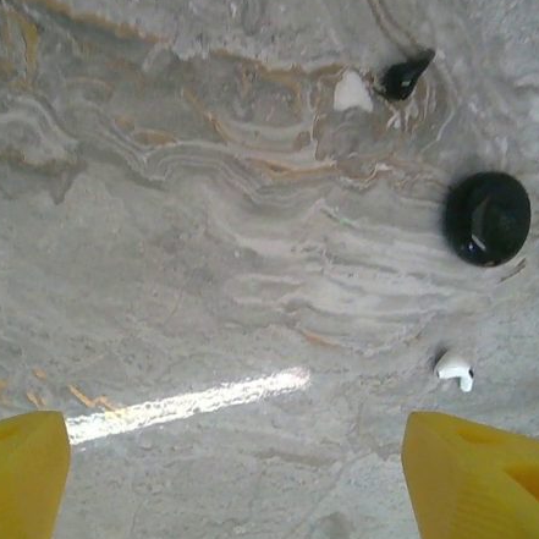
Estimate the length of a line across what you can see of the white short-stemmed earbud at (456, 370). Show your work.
Real span ≈ 2.1 cm
Edge pixels: (439, 360), (472, 379)
Apparent span = sqrt((472 - 439)^2 + (379 - 360)^2) = 38 px
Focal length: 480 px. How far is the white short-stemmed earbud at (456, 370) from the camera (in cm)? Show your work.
Depth = focal length * real span / apparent span = 480 * 2.1 / 38 = 26.5 cm
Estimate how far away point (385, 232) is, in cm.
23.1
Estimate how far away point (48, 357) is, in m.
0.174
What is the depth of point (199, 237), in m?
0.193
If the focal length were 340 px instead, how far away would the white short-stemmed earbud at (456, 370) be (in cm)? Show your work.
Depth = focal length * real span / apparent span = 340 * 2.1 / 38 = 18.8 cm
